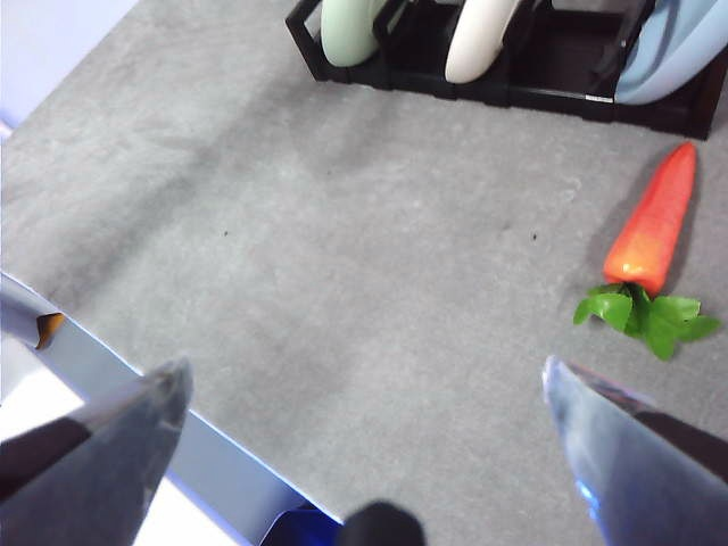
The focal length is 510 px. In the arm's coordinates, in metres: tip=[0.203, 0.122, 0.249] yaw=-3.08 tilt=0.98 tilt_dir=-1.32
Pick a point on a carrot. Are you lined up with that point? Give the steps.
Carrot: pixel (654, 228)
Spot straight below the gripper: (474, 515)
Error right in the image ≈ 0.146 m
Error up in the image ≈ 0.168 m
Image right, in the arm's axes = (cos(yaw), sin(yaw)) = (cos(-3.08), sin(-3.08)) = (-0.998, -0.062)
Image up, in the arm's axes = (-sin(yaw), cos(yaw)) = (0.062, -0.998)
Move = error right × image right + error up × image up = 0.146 × (-0.998, -0.062) + 0.168 × (0.062, -0.998) = (-0.135, -0.177) m
Goal = tip + move = (0.203, 0.122) + (-0.135, -0.177) = (0.068, -0.055) m
Distance to move = √((-0.135)² + (-0.177)²) = 0.223 m
Lined up (within 0.02 m)? 0.223 ≥ 0.02, so no
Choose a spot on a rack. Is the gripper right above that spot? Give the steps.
Rack: pixel (512, 80)
Spot straight below the gripper: (474, 515)
Error right in the image ≈ 0.077 m
Error up in the image ≈ 0.361 m
Image right, in the arm's axes = (cos(yaw), sin(yaw)) = (cos(-3.08), sin(-3.08)) = (-0.998, -0.062)
Image up, in the arm's axes = (-sin(yaw), cos(yaw)) = (0.062, -0.998)
Move = error right × image right + error up × image up = 0.077 × (-0.998, -0.062) + 0.361 × (0.062, -0.998) = (-0.054, -0.365) m
Goal = tip + move = (0.203, 0.122) + (-0.054, -0.365) = (0.149, -0.243) m
Distance to move = √((-0.054)² + (-0.365)²) = 0.369 m
Lined up (within 0.02 m)? 0.369 ≥ 0.02, so no
